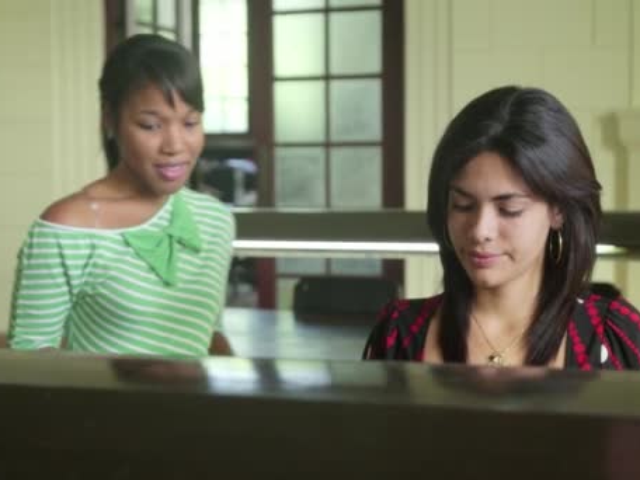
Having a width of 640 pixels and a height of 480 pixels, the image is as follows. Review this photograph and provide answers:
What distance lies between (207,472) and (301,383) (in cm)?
4

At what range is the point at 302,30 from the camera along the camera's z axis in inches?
197

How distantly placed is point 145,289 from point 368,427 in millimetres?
779

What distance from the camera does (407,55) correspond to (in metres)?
4.63

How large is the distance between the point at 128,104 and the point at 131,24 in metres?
2.55

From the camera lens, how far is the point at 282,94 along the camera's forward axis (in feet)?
16.6

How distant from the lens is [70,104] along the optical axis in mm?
5056

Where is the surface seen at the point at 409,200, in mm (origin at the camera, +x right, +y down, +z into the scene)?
(377, -169, 4712)

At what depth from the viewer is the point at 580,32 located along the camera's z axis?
4404 mm

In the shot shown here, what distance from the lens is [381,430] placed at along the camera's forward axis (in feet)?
1.03

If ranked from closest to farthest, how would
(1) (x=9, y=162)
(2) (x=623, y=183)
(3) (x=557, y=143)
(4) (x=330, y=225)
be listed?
1. (3) (x=557, y=143)
2. (4) (x=330, y=225)
3. (2) (x=623, y=183)
4. (1) (x=9, y=162)

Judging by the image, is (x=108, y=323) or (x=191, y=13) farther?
(x=191, y=13)

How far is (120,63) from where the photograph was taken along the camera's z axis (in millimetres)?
1085

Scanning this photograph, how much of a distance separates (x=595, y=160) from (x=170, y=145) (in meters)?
3.52

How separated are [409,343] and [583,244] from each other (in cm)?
18

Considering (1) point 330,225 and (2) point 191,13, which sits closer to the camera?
(1) point 330,225

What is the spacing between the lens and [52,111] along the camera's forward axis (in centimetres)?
506

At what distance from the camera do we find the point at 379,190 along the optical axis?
4991 millimetres

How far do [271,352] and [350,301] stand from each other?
0.66m

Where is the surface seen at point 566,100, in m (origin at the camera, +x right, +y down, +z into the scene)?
(0.97, -0.55, 4.40)

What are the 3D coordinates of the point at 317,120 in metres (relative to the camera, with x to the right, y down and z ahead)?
(-0.01, -0.55, 5.06)

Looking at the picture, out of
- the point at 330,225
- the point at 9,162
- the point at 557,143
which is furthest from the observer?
the point at 9,162

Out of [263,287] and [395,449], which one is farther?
[263,287]
